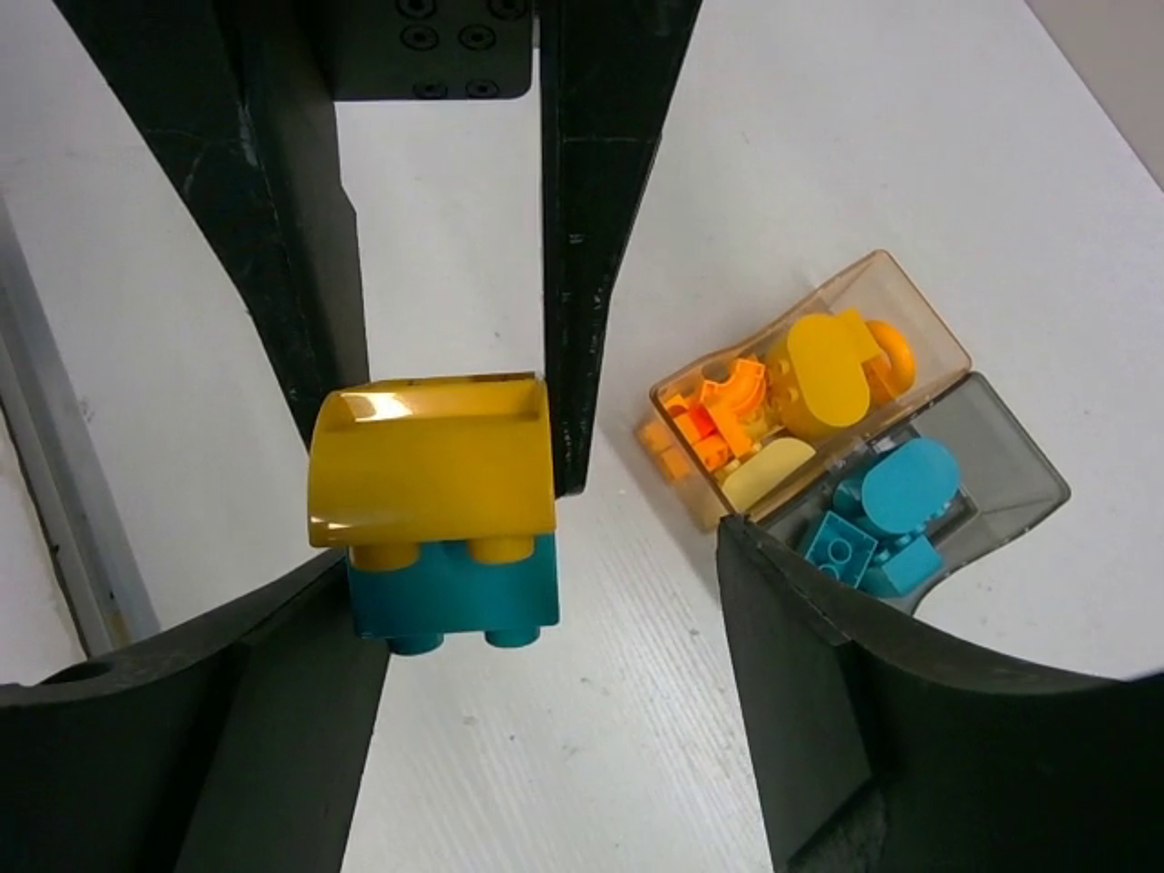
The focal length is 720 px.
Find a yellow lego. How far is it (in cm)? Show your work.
Position in the image: (419, 459)
Opposite edges: (310, 479), (551, 466)
Size in the image = √((551 − 310)² + (479 − 466)²) = 241 px
Real size ≈ 3.1 cm
Distance from the camera = focal length × real size / size in the image = 720 × 3.1 / 241 = 9.3 cm
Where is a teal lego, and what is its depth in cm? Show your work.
Position in the image: (450, 592)
Opposite edges: (352, 603), (557, 589)
Size in the image = √((557 − 352)² + (603 − 589)²) = 205 px
Real size ≈ 3.0 cm
Distance from the camera = focal length × real size / size in the image = 720 × 3.0 / 205 = 10.5 cm
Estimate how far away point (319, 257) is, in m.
0.11
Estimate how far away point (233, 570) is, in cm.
35.8
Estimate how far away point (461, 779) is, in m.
0.35
